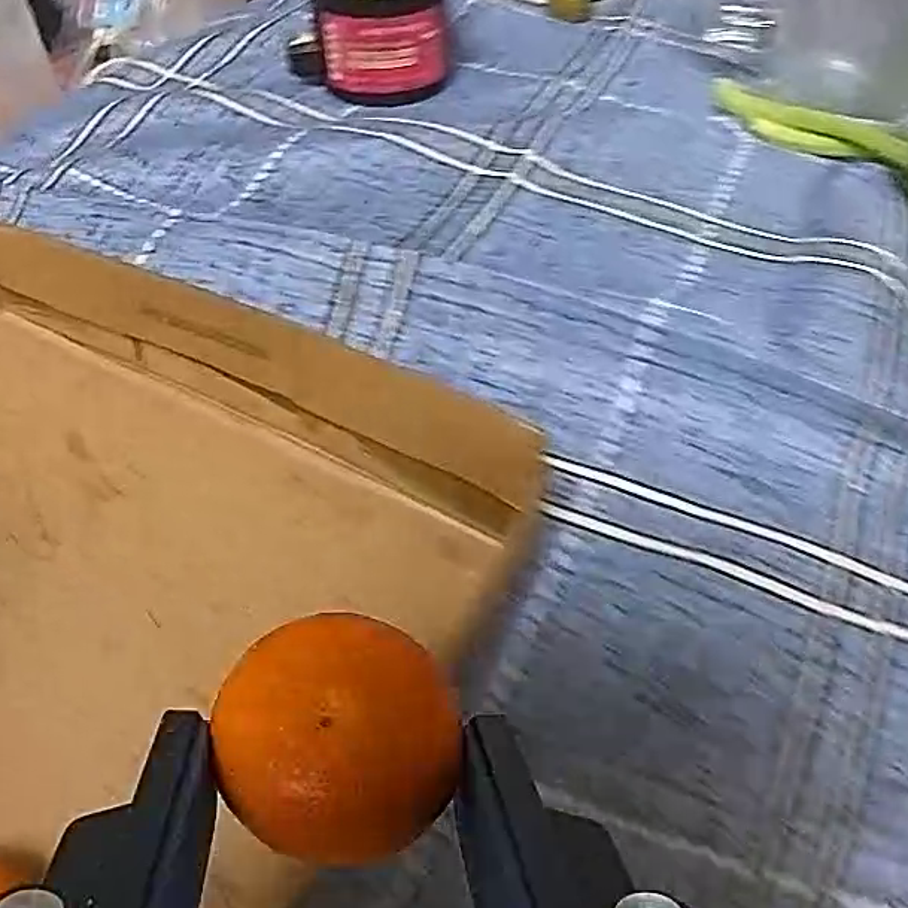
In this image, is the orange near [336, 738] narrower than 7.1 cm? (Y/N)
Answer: Y.
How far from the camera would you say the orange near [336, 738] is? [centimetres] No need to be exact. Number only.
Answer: 11
